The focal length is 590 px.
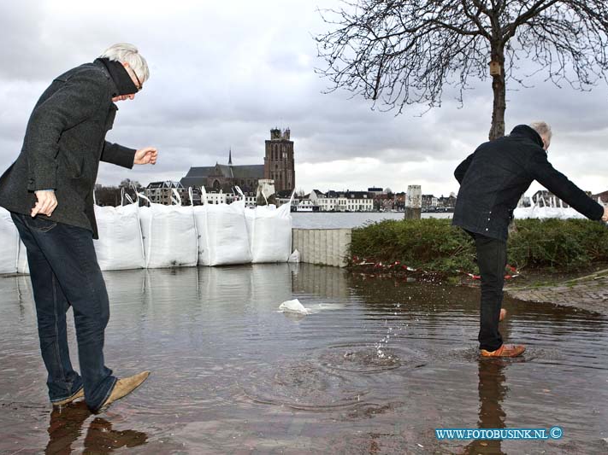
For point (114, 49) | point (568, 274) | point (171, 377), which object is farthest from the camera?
point (568, 274)

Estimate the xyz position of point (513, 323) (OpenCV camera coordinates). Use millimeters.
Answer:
(2113, 975, 5946)

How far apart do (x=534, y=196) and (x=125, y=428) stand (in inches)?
926

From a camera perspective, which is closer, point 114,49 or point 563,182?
point 114,49

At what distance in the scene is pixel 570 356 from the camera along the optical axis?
4.55 meters

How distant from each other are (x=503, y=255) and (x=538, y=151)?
81 cm

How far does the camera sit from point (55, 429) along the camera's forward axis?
120 inches

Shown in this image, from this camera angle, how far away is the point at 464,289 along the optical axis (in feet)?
29.1

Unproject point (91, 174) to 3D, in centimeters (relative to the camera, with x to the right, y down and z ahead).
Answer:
(-117, -29, 322)

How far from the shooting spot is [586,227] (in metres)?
10.7

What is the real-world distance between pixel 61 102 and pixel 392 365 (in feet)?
9.21

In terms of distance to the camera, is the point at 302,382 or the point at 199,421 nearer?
the point at 199,421

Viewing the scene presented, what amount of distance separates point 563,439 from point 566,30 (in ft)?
37.0

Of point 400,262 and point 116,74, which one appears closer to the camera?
point 116,74

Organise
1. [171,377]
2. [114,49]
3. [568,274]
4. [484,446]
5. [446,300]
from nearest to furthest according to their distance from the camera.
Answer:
[484,446], [114,49], [171,377], [446,300], [568,274]

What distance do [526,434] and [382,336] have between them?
238cm

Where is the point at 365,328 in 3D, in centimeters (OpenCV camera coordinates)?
(60, 99, 575)

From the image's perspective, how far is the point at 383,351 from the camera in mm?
4721

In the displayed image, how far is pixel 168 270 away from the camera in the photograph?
1281cm

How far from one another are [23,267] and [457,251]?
8536 millimetres

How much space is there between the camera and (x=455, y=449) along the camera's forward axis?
2770mm

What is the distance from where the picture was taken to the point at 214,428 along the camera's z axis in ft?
9.95

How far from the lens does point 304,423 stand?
3068 millimetres
